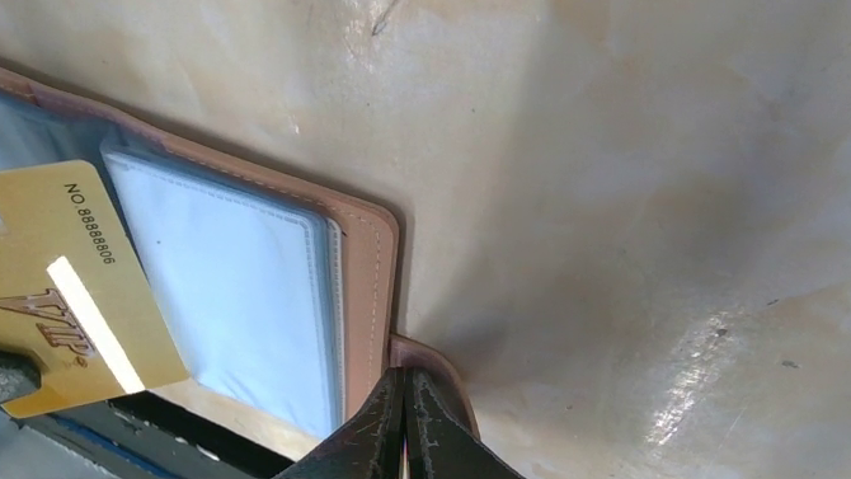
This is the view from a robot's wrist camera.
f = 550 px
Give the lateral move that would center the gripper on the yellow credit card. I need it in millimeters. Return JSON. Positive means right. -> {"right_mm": -97}
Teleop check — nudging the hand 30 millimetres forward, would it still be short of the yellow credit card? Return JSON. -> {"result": false}
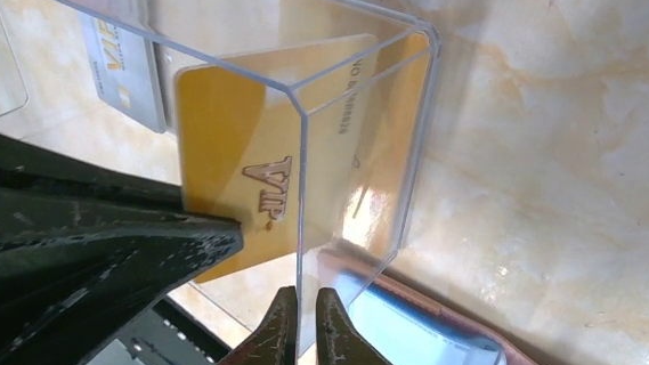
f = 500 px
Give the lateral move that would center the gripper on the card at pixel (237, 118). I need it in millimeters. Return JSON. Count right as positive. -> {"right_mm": -19}
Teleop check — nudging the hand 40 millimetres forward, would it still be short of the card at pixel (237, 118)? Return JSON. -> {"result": false}
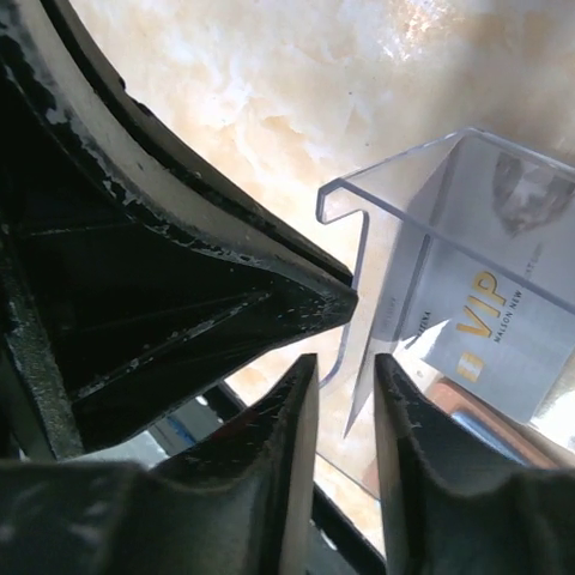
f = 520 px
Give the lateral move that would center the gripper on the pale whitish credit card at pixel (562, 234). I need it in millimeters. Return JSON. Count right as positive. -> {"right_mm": 63}
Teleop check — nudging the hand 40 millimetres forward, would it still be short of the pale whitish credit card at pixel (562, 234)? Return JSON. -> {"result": false}
